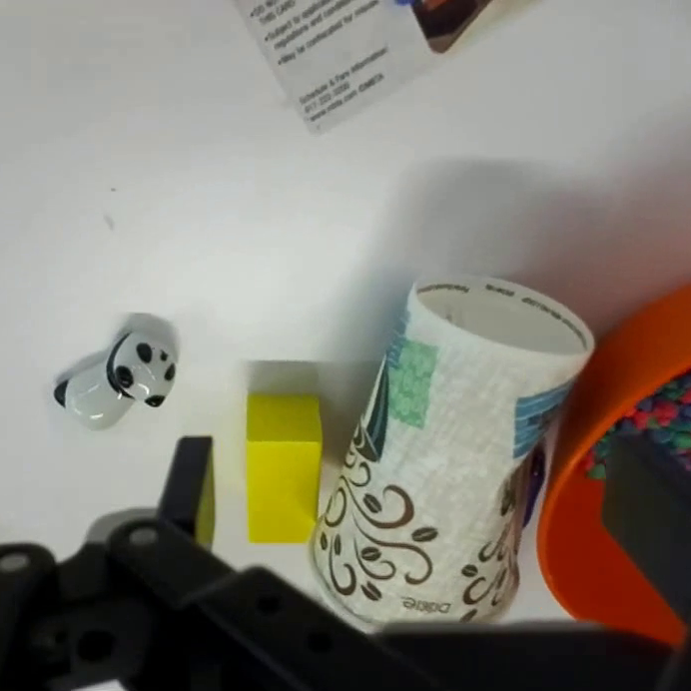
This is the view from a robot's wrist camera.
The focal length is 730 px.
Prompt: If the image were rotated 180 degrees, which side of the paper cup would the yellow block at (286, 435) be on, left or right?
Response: Right

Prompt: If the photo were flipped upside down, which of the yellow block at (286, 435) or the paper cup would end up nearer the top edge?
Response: The paper cup

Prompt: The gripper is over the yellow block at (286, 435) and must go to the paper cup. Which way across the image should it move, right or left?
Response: Right

